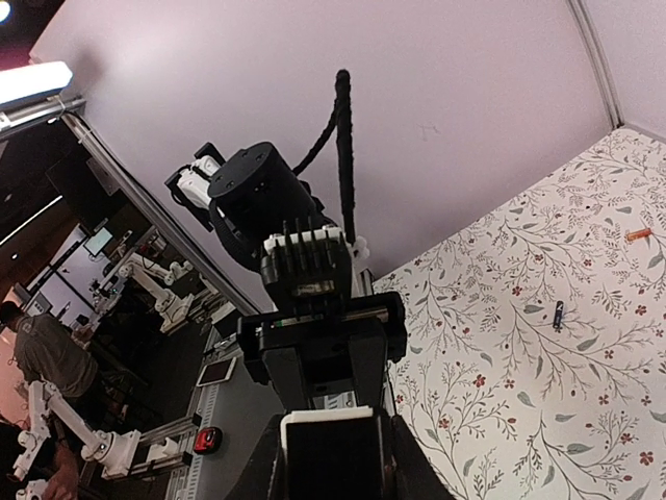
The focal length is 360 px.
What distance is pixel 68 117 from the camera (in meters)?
0.574

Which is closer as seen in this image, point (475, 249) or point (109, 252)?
point (475, 249)

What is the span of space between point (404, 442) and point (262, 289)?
79.4cm

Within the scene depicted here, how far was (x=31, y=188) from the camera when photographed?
10.790 ft

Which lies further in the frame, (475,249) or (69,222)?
(69,222)

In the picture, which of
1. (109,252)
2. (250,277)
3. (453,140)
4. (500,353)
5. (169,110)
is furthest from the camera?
(109,252)

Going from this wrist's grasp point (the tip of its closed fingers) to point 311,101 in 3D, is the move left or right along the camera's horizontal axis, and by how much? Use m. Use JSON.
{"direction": "left", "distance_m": 0.045}

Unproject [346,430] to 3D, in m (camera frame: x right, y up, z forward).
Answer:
(0.003, -0.044, 0.079)

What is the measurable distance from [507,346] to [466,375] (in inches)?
2.84

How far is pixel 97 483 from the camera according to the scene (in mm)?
2094

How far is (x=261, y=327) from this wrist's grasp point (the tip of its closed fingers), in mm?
117

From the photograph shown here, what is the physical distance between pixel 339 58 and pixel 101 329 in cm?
363.1

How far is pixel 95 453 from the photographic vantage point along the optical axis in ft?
2.348

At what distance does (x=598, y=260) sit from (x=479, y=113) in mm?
380

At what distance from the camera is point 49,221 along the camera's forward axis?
141.51 inches

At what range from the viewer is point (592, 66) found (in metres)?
0.590

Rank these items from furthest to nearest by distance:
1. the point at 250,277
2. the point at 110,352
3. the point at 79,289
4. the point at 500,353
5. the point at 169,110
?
1. the point at 79,289
2. the point at 110,352
3. the point at 250,277
4. the point at 169,110
5. the point at 500,353

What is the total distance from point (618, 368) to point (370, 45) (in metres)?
0.647

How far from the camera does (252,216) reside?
0.735 feet

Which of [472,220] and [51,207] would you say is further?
[51,207]

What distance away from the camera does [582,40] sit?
0.562 m

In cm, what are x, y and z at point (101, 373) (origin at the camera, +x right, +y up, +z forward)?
(-215.3, -115.3, 265.7)

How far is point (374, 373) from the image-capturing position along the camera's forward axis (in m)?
0.177

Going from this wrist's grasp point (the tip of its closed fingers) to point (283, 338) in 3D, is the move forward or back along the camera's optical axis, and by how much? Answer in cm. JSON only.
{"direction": "forward", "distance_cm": 10.0}

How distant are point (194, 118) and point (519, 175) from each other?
70.8cm

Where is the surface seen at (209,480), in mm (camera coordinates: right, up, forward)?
(-253, -469, 583)

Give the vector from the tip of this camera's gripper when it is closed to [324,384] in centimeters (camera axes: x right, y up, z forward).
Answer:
(-0.8, -3.6, 12.7)
